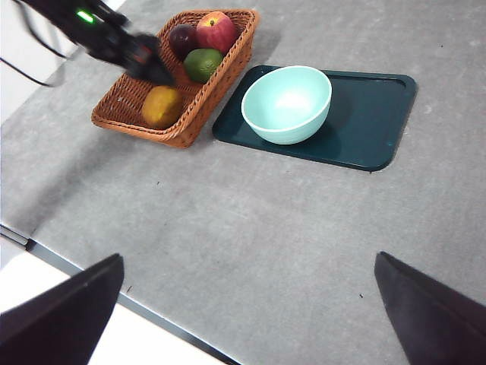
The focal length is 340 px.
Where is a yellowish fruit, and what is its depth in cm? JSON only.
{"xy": [203, 65], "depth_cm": 55.6}
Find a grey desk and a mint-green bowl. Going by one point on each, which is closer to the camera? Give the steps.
Grey desk: at (250, 214), depth ≈ 43.5 cm
Mint-green bowl: at (288, 103), depth ≈ 50.3 cm
Depths: 43.5 < 50.3
Closer: grey desk
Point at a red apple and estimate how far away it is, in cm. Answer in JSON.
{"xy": [216, 29], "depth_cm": 56.4}
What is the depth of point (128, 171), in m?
0.548
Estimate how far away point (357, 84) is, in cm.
50.3
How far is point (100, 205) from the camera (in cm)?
52.2
